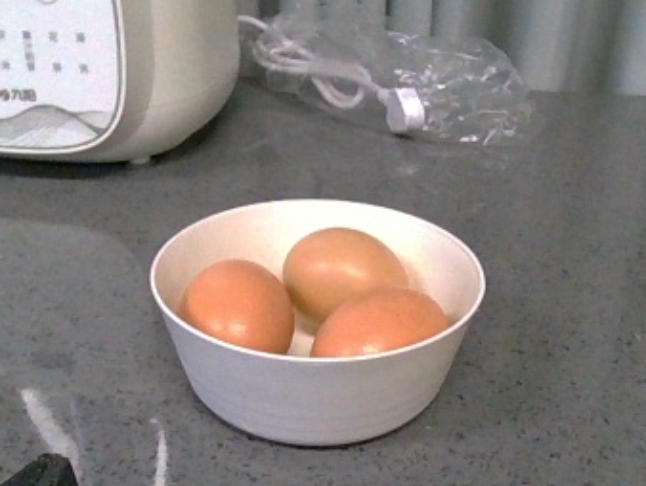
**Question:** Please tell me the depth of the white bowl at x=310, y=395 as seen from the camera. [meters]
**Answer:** 0.232 meters.

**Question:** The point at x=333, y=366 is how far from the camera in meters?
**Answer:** 0.224 meters.

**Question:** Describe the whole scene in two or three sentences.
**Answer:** A white bowl holding three brown eggs sits on a speckled gray countertop. Behind it on the left is part of a light-colored appliance with a printed front panel. Further back, a white cord and plug lie beside or inside clear plastic wrapping.

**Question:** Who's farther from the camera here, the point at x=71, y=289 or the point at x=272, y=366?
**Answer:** The point at x=71, y=289.

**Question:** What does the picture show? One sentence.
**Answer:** Three brown eggs rest in a white bowl on a gray counter, with a light-colored appliance and a white cord in clear plastic behind it.

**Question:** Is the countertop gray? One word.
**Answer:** Yes

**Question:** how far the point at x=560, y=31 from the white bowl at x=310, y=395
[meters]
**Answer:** 0.541 meters.

